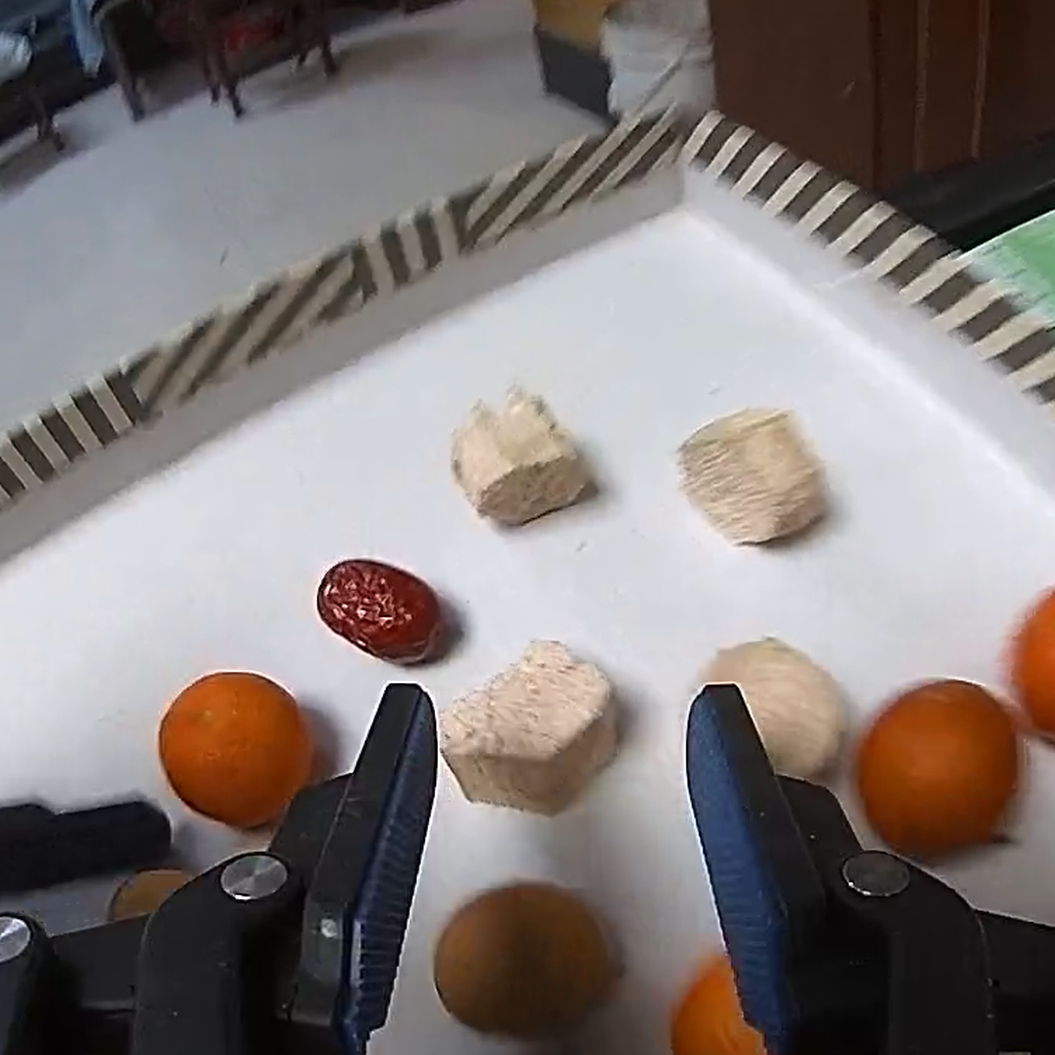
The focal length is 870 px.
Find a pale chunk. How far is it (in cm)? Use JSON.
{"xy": [526, 745], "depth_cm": 14.3}
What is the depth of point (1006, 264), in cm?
24.7
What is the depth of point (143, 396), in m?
0.204
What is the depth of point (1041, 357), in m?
0.170
